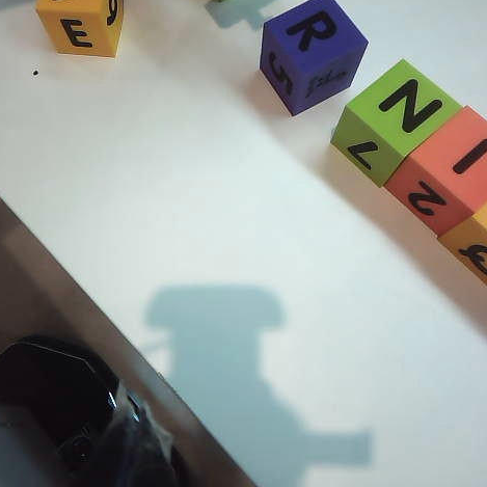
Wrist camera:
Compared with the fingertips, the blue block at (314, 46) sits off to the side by 9cm to the right.
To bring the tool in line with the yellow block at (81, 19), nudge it left.
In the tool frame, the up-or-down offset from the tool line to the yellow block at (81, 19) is 3cm up.
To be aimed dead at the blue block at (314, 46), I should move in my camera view up.
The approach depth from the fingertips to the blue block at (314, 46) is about 28cm.
